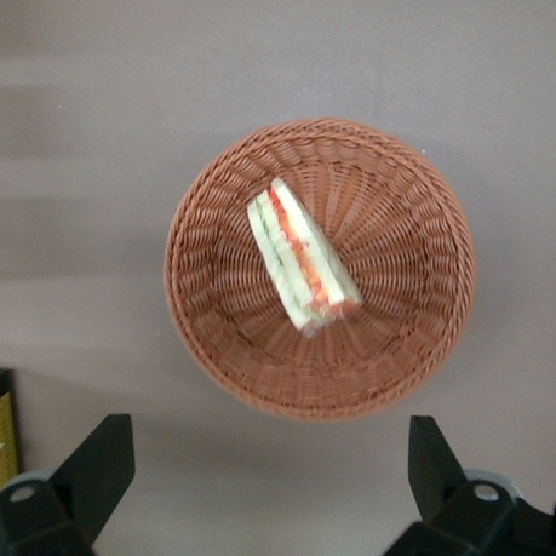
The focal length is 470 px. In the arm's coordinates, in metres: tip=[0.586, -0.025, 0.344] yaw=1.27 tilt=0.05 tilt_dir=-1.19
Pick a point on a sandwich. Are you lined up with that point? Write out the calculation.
Sandwich: pixel (299, 259)
Spot straight below the gripper: (304, 282)
Gap right in the image ≈ -0.004 m
Gap up in the image ≈ 0.017 m
Image right, in the arm's axes = (cos(yaw), sin(yaw)) = (cos(1.27), sin(1.27)) = (0.296, 0.955)
Image up, in the arm's axes = (-sin(yaw), cos(yaw)) = (-0.955, 0.296)
Move = gap right · image right + gap up · image up = -0.004 · (0.296, 0.955) + 0.017 · (-0.955, 0.296) = (-0.017, 0.001) m
New position = tip + move = (0.586, -0.025) + (-0.017, 0.001) = (0.569, -0.024) m
Distance to move = √((-0.017)² + 0.001²) = 0.017 m
Lined up (within 0.02 m)? 0.017 < 0.02, so yes
